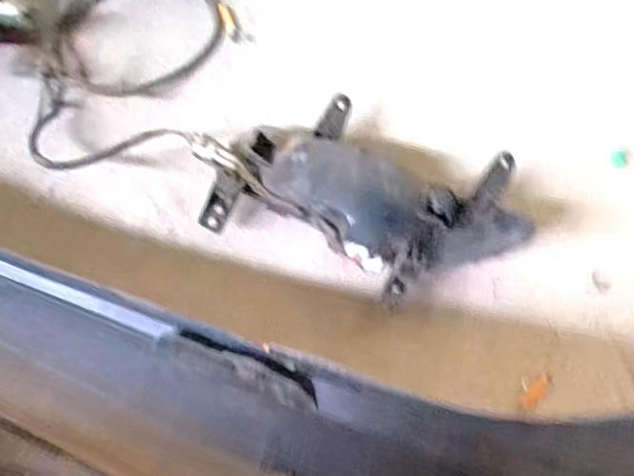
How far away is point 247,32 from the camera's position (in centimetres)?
59.7

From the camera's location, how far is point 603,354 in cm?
47.3

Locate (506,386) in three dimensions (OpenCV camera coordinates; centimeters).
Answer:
(16.6, 13.0, 46.6)

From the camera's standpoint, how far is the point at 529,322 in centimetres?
48.4

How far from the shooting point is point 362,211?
1.452 feet

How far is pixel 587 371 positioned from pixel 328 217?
10.42 inches

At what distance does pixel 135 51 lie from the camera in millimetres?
565

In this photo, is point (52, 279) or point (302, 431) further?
point (52, 279)

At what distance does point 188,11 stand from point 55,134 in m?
0.200

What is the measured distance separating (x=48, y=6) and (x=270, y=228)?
33.9cm

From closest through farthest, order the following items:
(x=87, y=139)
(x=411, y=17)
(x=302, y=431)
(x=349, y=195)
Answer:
(x=302, y=431), (x=349, y=195), (x=87, y=139), (x=411, y=17)

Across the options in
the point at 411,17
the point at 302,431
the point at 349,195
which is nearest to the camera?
the point at 302,431

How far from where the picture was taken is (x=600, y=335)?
478 mm

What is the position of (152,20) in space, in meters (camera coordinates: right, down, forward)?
(-0.178, -0.235, 0.578)

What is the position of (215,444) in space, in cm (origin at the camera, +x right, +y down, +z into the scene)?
(-7.7, 15.6, 40.4)

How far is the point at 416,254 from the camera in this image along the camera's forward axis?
1.477 ft

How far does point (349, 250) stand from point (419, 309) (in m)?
0.099

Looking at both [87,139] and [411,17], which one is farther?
[411,17]

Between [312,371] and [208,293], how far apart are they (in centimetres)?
18.3

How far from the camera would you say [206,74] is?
58.3 cm

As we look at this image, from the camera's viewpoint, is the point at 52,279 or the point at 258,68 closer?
the point at 52,279

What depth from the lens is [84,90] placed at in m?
0.546

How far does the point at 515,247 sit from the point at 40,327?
415mm
